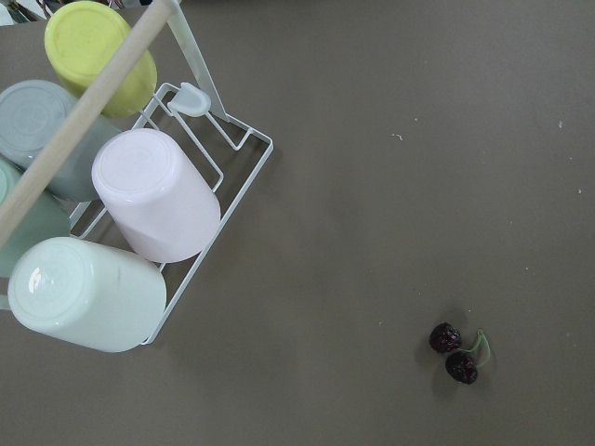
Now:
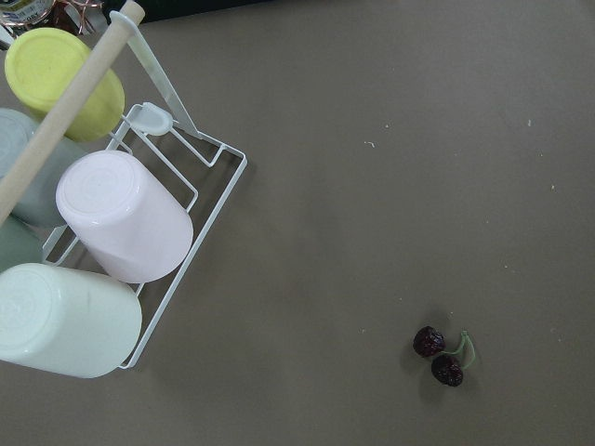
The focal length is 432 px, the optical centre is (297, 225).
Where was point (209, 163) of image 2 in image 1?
[236, 146]
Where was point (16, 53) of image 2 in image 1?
[56, 25]
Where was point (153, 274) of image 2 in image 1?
[181, 255]
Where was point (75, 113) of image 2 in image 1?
[114, 90]
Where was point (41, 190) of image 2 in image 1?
[75, 164]
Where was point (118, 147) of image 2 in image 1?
[146, 124]
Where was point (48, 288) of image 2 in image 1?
[82, 263]
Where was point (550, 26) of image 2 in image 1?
[589, 27]
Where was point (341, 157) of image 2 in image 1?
[368, 148]
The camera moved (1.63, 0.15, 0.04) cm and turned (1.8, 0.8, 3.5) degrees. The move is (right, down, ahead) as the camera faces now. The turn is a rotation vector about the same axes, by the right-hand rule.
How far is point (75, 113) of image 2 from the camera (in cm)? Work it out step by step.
In image 1: (114, 90)
Lens distortion: small
Without the rotation = (114, 90) rotated by (-1.8, -0.8, -3.5) degrees = (101, 115)
Shift in x = 101 - 75 = 26 px
Pixels from centre = 101 - 297 = -196 px
Depth = (focal length * move right - pixels from centre * move ahead) / shift = (432 * 1.63 - (-196) * 0.04) / 26 = (704.16 - (-7.84)) / 26 = 712 / 26 = 27.4 cm
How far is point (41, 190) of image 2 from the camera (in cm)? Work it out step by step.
In image 1: (75, 164)
Lens distortion: small
Without the rotation = (75, 164) rotated by (-1.8, -0.8, -3.5) degrees = (65, 191)
Shift in x = 65 - 41 = 24 px
Pixels from centre = 65 - 297 = -232 px
Depth = (focal length * move right - pixels from centre * move ahead) / shift = (432 * 1.63 - (-232) * 0.04) / 24 = (704.16 - (-9.28)) / 24 = 713.44 / 24 = 29.7 cm
